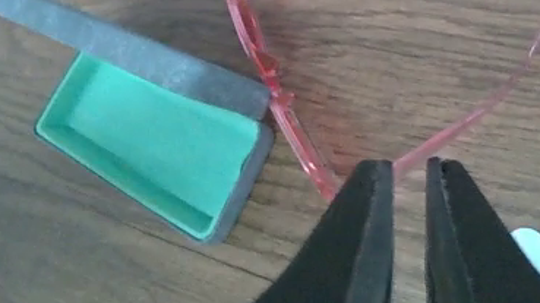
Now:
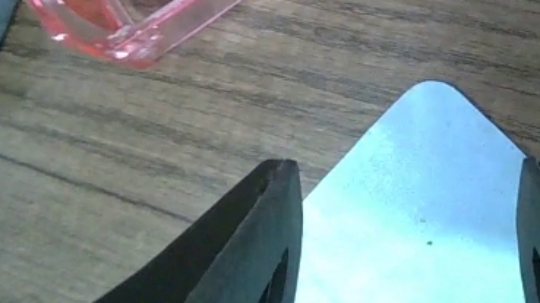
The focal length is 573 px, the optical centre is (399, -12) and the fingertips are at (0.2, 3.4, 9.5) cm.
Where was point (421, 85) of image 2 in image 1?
[519, 230]
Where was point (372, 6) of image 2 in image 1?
[487, 180]
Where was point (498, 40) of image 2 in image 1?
out of view
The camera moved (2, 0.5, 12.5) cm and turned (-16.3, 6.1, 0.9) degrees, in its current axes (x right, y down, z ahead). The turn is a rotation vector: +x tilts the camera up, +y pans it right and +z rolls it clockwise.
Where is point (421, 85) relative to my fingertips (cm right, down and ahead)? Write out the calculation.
Same point in image 1: (519, 230)
Lens distortion: small
Without the rotation = (519, 230) rotated by (16.3, -6.1, -0.9) degrees = (452, 51)
Shift in y = 51 − 85 = -34 px
Pixels from centre = 51 − (-12) = 63 px
Depth = (focal length × move down − pixels from centre × move ahead) / shift = (573 × 0.5 − 63 × 12.5) / (-34) = (286.5 − 787.5) / (-34) = -501 / (-34) = 14.7 cm
Right of the camera = (x − centre x) × depth / focal length = (421 − 399) × 14.7 / 573 = 0.6 cm
Down from the camera = (y − centre y) × depth / focal length = (85 − (-12)) × 14.7 / 573 = 2.5 cm
Offset = (right, down, depth) − fingertips = (0.6, 2.5, 14.7) − (0.2, 3.4, 9.5) = (0.4, -0.9, 5.2) cm
Between the fingers? no
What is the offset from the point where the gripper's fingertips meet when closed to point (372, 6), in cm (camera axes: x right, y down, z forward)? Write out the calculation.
Same point in image 1: (487, 180)
Lens distortion: small
Without the rotation = (487, 180) rotated by (16.3, -6.1, -0.9) degrees = (424, 8)
Shift in x = 424 − 372 = 52 px
Pixels from centre = 424 − 399 = 25 px
Depth = (focal length × move right − pixels from centre × move ahead) / shift = (573 × 2 − 25 × 12.5) / 52 = (1146 − 312.5) / 52 = 833.5 / 52 = 16.0 cm
Right of the camera = (x − centre x) × depth / focal length = (372 − 399) × 16.0 / 573 = -0.8 cm
Down from the camera = (y − centre y) × depth / focal length = (6 − (-12)) × 16.0 / 573 = 0.5 cm
Offset = (right, down, depth) − fingertips = (-0.8, 0.5, 16.0) − (0.2, 3.4, 9.5) = (-1.0, -2.9, 6.5) cm
Between the fingers? no
